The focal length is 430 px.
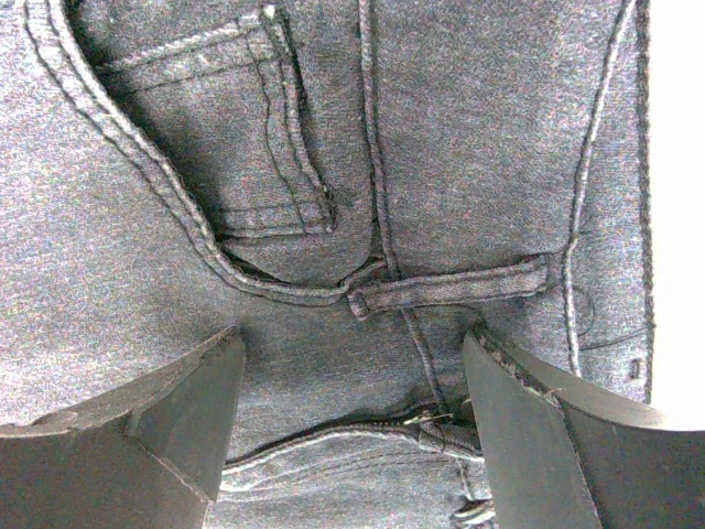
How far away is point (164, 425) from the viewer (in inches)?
3.35

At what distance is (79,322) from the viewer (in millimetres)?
139

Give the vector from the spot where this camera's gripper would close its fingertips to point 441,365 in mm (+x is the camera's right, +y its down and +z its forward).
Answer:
(32, 11, 2)

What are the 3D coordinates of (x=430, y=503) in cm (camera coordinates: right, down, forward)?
(3.3, 10.4, 18.9)

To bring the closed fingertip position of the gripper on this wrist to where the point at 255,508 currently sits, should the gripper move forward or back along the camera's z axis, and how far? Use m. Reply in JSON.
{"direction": "forward", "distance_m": 0.045}

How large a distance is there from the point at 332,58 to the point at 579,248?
0.089 m

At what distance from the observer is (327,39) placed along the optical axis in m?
0.099

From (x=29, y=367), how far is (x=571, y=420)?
0.547ft

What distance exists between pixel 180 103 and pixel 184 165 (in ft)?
0.055

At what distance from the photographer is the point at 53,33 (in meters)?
0.095

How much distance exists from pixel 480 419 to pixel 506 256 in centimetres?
4.9

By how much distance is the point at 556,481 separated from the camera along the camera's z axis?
79 mm

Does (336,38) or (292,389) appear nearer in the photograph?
(336,38)

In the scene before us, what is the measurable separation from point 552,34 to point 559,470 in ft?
0.305

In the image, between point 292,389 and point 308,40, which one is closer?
point 308,40

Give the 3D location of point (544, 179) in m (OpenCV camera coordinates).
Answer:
(0.051, -0.024, 0.115)

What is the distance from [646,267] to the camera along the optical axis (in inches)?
5.14

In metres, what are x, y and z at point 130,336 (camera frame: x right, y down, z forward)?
(-0.074, 0.023, 0.142)

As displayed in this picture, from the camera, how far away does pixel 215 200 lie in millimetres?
121

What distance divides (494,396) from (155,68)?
0.388 feet

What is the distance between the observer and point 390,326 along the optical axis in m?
0.142

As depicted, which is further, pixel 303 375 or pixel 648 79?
pixel 303 375

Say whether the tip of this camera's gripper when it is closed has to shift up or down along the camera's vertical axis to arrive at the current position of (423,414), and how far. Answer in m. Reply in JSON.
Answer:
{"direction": "down", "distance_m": 0.032}

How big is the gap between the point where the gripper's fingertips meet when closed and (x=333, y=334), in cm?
0.7

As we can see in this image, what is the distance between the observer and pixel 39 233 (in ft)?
0.406
